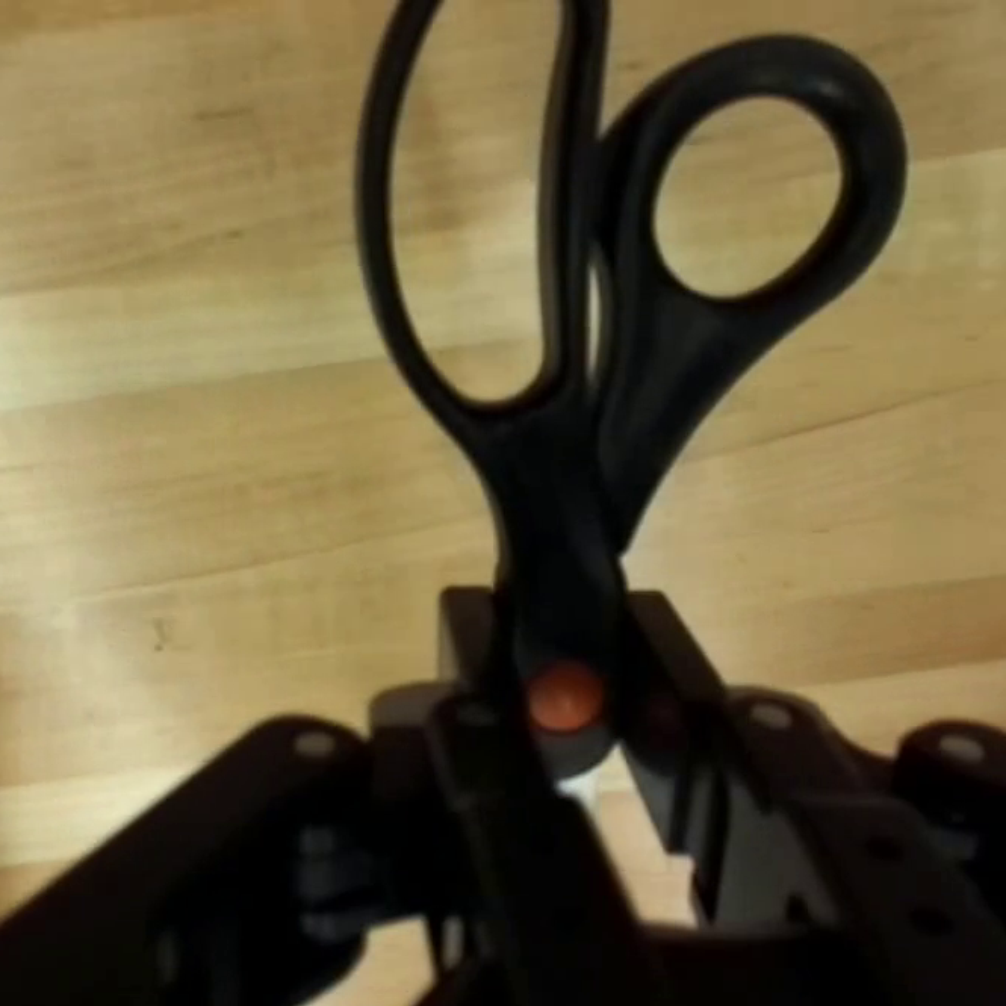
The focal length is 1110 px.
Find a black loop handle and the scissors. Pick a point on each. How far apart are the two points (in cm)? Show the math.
Black loop handle: pixel (686, 338), depth: about 15.0 cm
Scissors: pixel (572, 448), depth: about 15.1 cm
Difference across the image: about 2.1 cm
Depth difference = 15.1 - 15.0 = 0.1 cm
Straight-line distance = sqrt(difference across the image^2 + depth difference^2) = sqrt(2.1^2 + 0.1^2) = 2.1 cm
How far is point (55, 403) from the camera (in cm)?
26.8
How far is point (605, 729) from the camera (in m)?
0.160
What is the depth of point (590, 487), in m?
0.152
